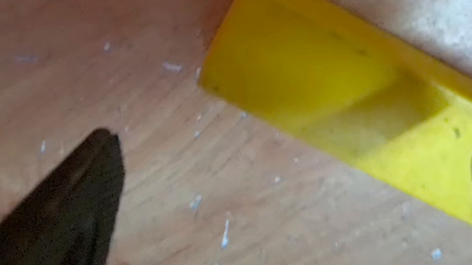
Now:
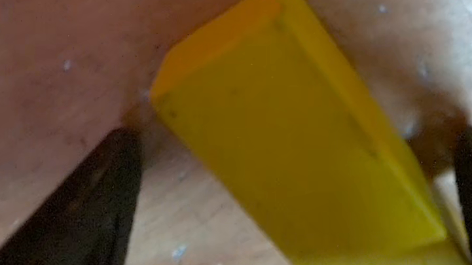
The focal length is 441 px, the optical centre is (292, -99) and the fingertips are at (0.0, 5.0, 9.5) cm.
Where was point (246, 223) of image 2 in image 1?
[249, 174]
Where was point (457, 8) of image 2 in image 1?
out of view
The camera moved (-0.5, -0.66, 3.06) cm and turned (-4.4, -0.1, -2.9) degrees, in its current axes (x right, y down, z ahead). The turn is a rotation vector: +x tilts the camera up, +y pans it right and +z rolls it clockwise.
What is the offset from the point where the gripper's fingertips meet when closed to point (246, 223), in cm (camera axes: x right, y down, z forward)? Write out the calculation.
Same point in image 1: (249, 174)
Lens distortion: small
With the camera's turn undone = (249, 174) rotated by (4.4, 0.1, 2.9) degrees = (239, 127)
Shift in y = 127 - 223 = -96 px
Pixels from centre = 127 - (-99) = 226 px
Depth = (focal length * move down - pixels from centre * move ahead) / shift = (441 * (-0.66) - 226 * 3.06) / (-96) = (-291.06 - 691.56) / (-96) = -982.62 / (-96) = 10.2 cm
Right of the camera ≈ -1.1 cm
Down from the camera ≈ 7.0 cm
Offset = (right, down, depth) - fingertips = (-1.1, 7.0, 10.2) - (0.0, 5.0, 9.5) = (-1.1, 2.0, 0.7) cm
Between the fingers? no
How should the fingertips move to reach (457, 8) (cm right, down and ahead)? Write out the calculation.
Same point in image 1: out of view, so can't triangulate
Depth by eye ≈ 8.8 cm
Right of the camera = (x - centre x) * depth / focal length = (457 - 292) * 8.8 / 441 = 3.3 cm
Down from the camera = (y - centre y) * depth / focal length = (8 - (-99)) * 8.8 / 441 = 2.1 cm
Offset = (right, down, depth) - fingertips = (3.3, 2.1, 8.8) - (0.0, 5.0, 9.5) = (3.3, -2.9, -0.7) cm
Between the fingers? no
